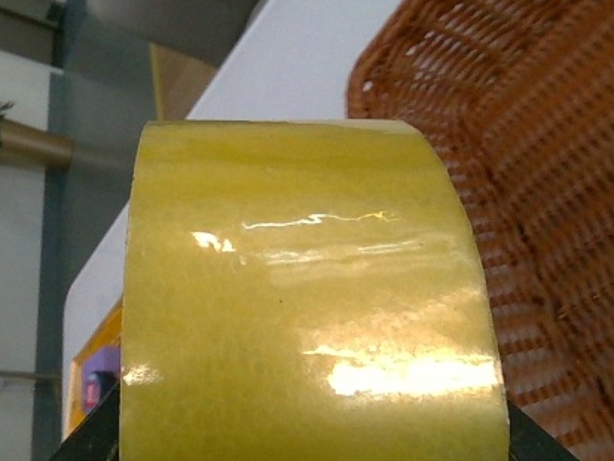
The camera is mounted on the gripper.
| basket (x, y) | [580, 179] |
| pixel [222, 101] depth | 26 inches |
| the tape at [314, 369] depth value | 3 inches |
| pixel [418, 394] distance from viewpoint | 3 inches |
